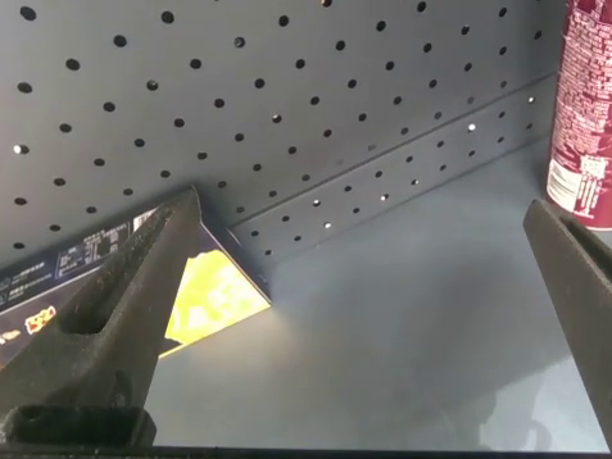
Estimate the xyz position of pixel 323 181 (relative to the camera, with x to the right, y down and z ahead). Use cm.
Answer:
(1.4, -3.3, 29.0)

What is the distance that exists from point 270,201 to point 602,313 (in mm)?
223

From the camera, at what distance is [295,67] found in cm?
23.1

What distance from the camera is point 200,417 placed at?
270 mm

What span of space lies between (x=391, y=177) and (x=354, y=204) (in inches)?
1.31

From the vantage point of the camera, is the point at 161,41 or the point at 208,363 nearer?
the point at 161,41

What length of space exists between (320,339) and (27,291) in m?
0.17

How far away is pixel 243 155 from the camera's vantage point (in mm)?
257

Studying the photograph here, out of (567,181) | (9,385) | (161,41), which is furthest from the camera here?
(567,181)

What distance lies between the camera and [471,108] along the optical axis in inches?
11.27

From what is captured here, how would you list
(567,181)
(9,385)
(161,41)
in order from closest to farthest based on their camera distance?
1. (9,385)
2. (161,41)
3. (567,181)

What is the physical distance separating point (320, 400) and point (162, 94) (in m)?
0.19

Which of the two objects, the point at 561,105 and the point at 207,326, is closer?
the point at 561,105

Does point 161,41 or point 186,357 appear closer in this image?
point 161,41

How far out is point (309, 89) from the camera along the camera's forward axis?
24.2 centimetres

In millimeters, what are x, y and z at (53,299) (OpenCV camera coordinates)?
(-135, 37, 233)

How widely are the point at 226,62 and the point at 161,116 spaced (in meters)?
0.04

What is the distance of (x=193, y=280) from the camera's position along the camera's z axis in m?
0.26

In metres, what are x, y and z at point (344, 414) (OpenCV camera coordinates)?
(0.023, 0.108, 0.244)

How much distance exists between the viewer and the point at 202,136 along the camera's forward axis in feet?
0.79

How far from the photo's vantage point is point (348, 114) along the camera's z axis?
0.26 m

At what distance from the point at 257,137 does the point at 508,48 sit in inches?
6.70

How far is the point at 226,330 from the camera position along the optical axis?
305mm
